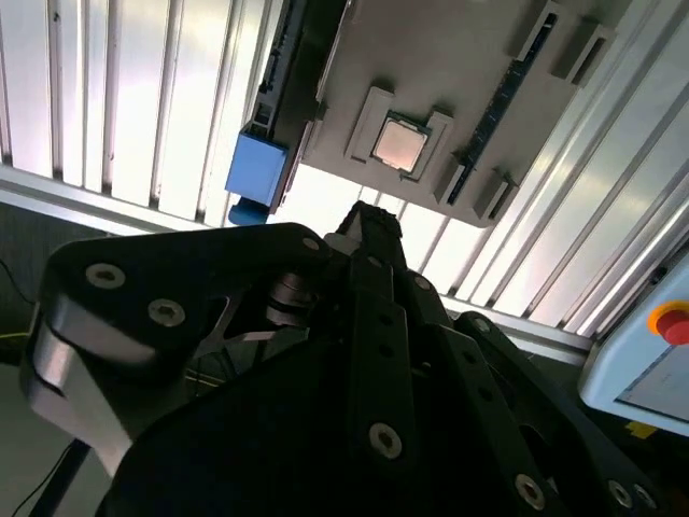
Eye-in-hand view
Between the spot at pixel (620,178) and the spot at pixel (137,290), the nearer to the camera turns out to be the spot at pixel (137,290).
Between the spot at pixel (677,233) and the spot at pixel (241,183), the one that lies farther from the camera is the spot at pixel (677,233).
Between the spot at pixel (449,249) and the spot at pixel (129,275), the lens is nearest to the spot at pixel (129,275).
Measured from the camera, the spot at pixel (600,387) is 16.4in away.
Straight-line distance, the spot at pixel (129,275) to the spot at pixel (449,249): 13.1in.
